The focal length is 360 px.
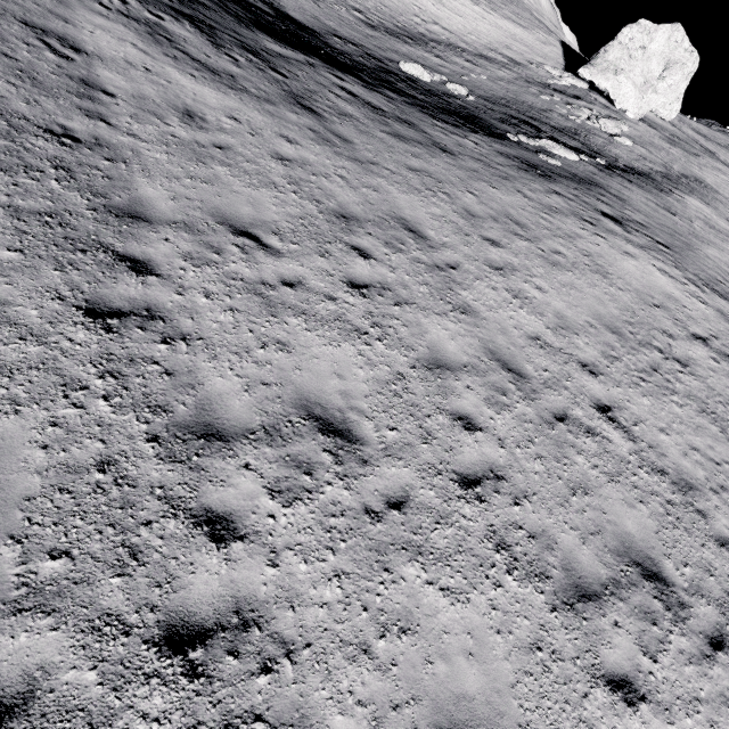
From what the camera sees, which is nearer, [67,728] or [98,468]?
[67,728]

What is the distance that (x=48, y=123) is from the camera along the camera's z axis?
652 centimetres

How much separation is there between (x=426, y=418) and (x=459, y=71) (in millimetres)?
29135

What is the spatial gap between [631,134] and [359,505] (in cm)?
3607

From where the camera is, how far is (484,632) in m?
4.68

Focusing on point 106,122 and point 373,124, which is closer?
point 106,122

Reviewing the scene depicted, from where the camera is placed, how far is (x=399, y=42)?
25.2m

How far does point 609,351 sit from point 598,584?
18.5 ft

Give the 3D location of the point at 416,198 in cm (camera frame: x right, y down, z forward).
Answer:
(141, -450, 991)

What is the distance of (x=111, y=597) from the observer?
3.55m

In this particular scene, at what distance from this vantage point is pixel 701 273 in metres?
13.9

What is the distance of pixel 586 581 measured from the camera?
18.4ft

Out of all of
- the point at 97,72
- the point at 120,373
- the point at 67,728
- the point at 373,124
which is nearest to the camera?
the point at 67,728

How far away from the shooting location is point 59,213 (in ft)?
18.4

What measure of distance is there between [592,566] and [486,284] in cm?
601

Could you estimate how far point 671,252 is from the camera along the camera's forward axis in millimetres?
13930

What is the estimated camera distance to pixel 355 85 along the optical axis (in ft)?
46.0

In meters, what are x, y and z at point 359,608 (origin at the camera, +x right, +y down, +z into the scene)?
(-0.06, 2.89, 4.32)

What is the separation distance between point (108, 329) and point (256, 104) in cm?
824

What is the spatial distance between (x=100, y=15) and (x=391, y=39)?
72.5ft

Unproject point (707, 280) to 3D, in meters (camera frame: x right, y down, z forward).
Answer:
(13.04, -3.18, 13.84)

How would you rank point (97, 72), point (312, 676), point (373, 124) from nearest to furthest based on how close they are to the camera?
point (312, 676) < point (97, 72) < point (373, 124)

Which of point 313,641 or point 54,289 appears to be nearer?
point 313,641
